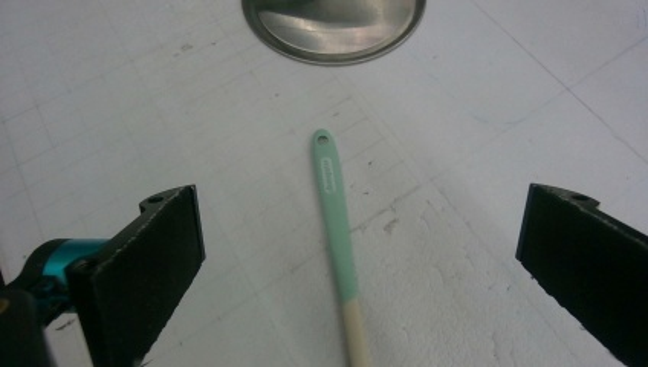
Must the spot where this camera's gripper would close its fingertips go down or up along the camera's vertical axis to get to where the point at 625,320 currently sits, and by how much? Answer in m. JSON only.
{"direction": "down", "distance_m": 0.020}

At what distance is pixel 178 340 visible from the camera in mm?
183

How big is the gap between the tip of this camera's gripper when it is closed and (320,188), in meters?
0.097

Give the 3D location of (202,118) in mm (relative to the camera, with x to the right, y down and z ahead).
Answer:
(-84, -45, 230)

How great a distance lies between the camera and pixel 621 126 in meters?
0.223

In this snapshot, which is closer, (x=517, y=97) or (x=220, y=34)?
(x=517, y=97)

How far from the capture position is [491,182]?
0.211 m

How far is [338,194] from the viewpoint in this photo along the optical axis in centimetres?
20.8

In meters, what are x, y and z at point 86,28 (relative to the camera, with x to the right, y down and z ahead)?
(-0.187, -0.121, 0.259)

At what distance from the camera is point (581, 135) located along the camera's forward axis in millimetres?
221

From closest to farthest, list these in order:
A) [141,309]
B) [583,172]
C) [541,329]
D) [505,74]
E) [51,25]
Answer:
[141,309]
[541,329]
[583,172]
[505,74]
[51,25]

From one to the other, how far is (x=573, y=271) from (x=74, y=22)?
1.143ft

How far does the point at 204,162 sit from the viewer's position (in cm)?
21.9

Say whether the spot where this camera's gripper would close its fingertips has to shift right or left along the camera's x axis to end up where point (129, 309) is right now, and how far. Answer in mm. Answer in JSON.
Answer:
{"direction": "left", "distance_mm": 47}

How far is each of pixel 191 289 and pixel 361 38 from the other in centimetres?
20.5

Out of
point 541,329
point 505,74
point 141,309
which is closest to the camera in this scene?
point 141,309

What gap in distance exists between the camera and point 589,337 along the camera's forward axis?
0.181 meters

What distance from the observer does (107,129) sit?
0.749 feet

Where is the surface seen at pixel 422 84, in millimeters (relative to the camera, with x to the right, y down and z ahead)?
(70, -70, 236)

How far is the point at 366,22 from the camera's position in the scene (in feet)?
0.815

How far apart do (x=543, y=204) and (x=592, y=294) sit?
0.022 m

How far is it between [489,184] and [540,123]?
60 mm

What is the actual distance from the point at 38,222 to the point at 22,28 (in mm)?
166

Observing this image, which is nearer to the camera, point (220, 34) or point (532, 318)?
point (532, 318)

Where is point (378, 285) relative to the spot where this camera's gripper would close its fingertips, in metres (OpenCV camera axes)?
(0.022, 0.052, 0.079)

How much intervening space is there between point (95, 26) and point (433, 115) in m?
0.268
